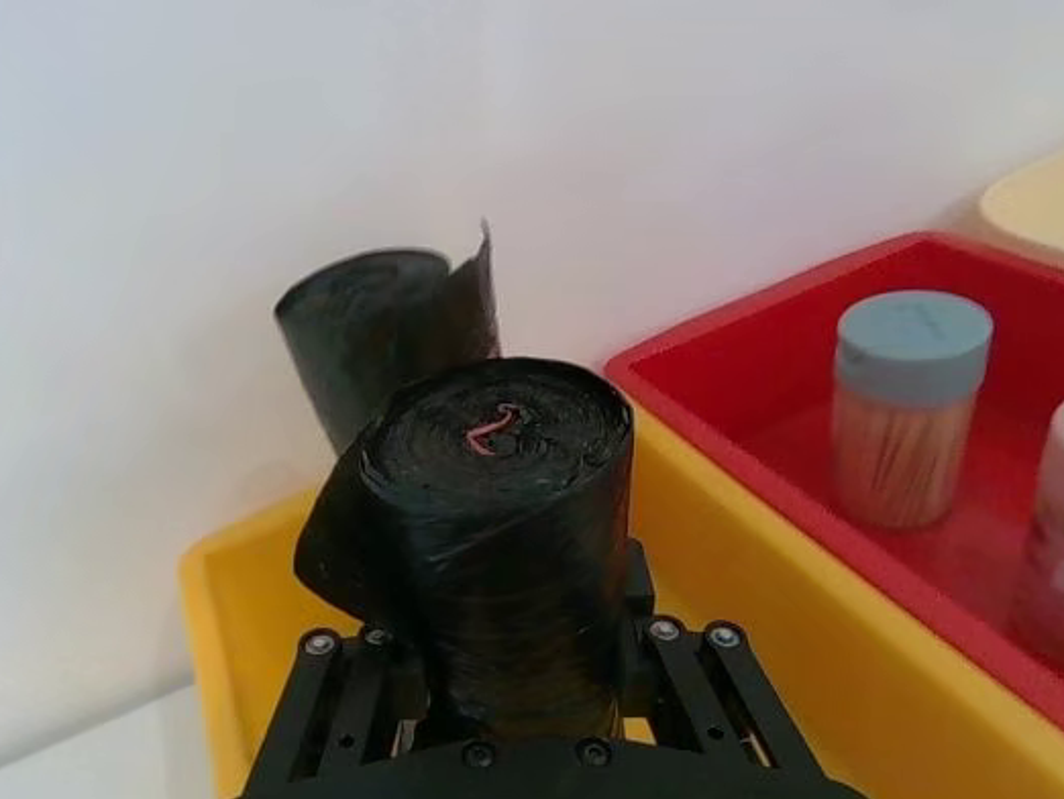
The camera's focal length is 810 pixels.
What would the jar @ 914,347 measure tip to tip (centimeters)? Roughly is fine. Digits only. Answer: 9
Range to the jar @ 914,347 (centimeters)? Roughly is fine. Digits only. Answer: 28
